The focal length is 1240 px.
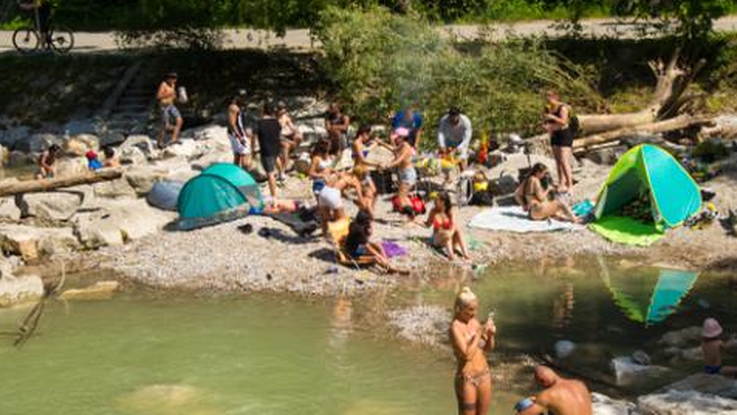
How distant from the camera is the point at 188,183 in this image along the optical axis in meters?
19.9

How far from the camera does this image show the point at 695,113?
24860mm

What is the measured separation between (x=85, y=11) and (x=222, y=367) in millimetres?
24416

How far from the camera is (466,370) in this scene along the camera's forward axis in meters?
10.5

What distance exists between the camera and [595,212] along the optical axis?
19.2 meters

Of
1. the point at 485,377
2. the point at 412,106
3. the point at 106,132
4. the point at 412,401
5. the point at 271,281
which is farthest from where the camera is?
the point at 106,132

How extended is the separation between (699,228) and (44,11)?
1987cm

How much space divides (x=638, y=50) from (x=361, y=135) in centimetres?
1012

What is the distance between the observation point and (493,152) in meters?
22.3

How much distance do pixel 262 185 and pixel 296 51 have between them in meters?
10.3

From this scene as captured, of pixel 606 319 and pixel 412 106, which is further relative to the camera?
pixel 412 106

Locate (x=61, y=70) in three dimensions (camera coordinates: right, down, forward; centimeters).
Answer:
(-765, -341, 3143)

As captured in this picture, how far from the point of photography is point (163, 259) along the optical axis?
60.4ft

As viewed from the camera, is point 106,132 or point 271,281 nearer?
point 271,281

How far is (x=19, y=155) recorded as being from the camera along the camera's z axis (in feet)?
93.4

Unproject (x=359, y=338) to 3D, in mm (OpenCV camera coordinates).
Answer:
(-101, 1586, 15016)

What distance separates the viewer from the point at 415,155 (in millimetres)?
21874

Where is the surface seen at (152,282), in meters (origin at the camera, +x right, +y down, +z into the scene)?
(-3.04, 1.06, 17.65)

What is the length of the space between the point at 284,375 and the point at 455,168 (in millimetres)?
7419

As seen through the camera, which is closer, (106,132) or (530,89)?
(530,89)

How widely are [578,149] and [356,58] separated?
4.95 metres

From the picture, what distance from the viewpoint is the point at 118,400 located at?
13541 millimetres

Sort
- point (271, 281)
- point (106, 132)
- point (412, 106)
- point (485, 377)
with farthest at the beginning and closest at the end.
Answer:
1. point (106, 132)
2. point (412, 106)
3. point (271, 281)
4. point (485, 377)
